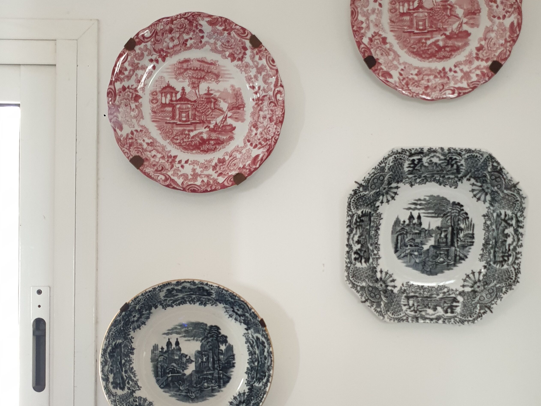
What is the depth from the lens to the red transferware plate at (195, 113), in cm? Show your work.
Edge pixels: (197, 12), (198, 192)
Physical size across the view ≈ 25.5 cm
Size in the image = √((198 − 197)² + (192 − 12)²) = 180 px
Focal length ≈ 650 px
Depth = focal length × physical size ÷ size in the image = 650 × 25.5 ÷ 180 = 92.1 cm
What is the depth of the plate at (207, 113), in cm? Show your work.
Edge pixels: (196, 12), (196, 192)
Physical size across the view ≈ 25.4 cm
Size in the image = 192 − 12 = 180 px
Depth = focal length × physical size ÷ size in the image = 650 × 25.4 ÷ 180 = 91.7 cm
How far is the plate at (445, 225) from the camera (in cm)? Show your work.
Edge pixels: (346, 235), (523, 235)
Physical size across the view ≈ 25.1 cm
Size in the image = 523 − 346 = 177 px
Depth = focal length × physical size ÷ size in the image = 650 × 25.1 ÷ 177 = 92.2 cm
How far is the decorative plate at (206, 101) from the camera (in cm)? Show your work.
Edge pixels: (197, 12), (197, 192)
Physical size across the view ≈ 25.5 cm
Size in the image = 192 − 12 = 180 px
Depth = focal length × physical size ÷ size in the image = 650 × 25.5 ÷ 180 = 92.1 cm
